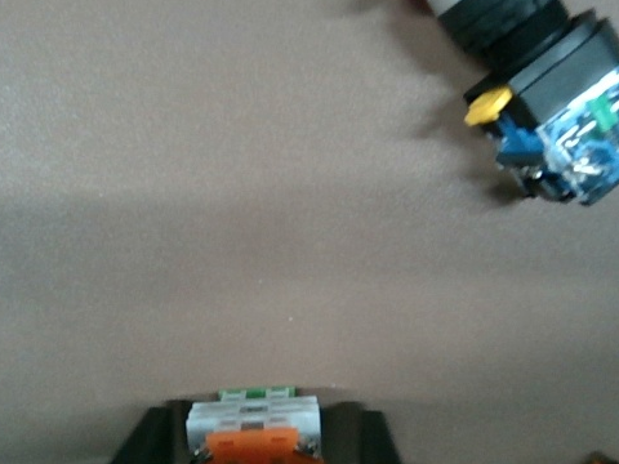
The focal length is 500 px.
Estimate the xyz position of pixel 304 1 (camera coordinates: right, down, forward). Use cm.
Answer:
(-0.1, -6.4, 14.3)

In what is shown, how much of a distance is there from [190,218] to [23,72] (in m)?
0.061

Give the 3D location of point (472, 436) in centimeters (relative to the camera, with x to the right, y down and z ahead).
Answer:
(5.3, 6.6, 15.8)

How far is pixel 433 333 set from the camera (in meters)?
0.154

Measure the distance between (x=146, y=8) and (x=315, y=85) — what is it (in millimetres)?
51

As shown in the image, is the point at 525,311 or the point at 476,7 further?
the point at 525,311

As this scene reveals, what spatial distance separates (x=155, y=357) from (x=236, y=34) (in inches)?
3.84

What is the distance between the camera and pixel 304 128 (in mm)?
146

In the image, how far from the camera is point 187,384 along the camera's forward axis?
151mm

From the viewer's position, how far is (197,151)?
145 millimetres

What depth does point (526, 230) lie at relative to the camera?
15.3 cm

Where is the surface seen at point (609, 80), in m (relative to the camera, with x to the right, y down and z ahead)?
(0.071, -0.036, 0.121)

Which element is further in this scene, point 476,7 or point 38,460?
point 38,460

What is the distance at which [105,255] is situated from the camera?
14.5 centimetres

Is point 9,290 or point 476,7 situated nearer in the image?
point 476,7

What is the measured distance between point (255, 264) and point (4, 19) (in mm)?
97

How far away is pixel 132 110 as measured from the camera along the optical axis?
0.467 feet

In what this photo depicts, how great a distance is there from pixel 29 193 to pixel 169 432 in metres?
0.082

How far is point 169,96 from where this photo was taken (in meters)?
0.143

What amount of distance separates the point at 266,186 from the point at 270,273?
2.6cm

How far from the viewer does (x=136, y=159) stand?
0.471 feet
